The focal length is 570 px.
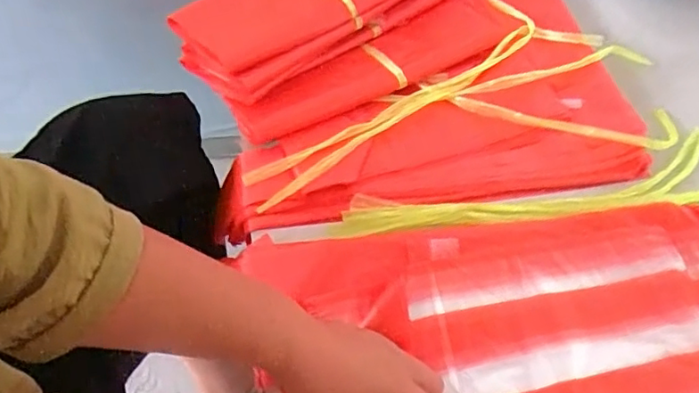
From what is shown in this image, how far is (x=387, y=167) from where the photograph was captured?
601 millimetres

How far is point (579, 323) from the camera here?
1.714ft

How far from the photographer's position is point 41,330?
0.340m

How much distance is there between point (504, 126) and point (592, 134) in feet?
0.315

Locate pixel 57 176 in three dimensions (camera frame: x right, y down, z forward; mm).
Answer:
(-185, -12, 350)

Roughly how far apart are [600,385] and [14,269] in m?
0.454

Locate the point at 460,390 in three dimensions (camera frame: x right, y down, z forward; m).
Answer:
(0.092, 0.161, 0.486)

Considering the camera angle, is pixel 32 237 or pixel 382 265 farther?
pixel 382 265

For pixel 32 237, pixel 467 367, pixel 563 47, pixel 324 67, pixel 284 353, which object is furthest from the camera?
pixel 563 47

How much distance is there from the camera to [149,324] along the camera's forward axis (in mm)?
362

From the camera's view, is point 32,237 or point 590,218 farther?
point 590,218

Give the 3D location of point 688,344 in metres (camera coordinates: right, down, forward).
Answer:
(0.299, 0.130, 0.521)

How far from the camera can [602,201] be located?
24.86 inches

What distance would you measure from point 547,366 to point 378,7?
1.465 ft

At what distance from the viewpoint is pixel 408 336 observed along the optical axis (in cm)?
49.7

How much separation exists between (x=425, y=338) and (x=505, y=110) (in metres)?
0.297

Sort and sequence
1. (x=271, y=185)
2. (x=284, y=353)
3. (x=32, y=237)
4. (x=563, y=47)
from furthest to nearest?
(x=563, y=47) > (x=271, y=185) > (x=284, y=353) > (x=32, y=237)

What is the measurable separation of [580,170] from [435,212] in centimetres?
17.9

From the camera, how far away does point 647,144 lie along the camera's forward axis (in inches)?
25.42

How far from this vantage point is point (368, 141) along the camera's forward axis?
604 mm

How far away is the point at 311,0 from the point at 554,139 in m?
0.314

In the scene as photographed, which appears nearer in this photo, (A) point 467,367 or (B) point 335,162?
(A) point 467,367

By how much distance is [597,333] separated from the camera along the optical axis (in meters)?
0.520
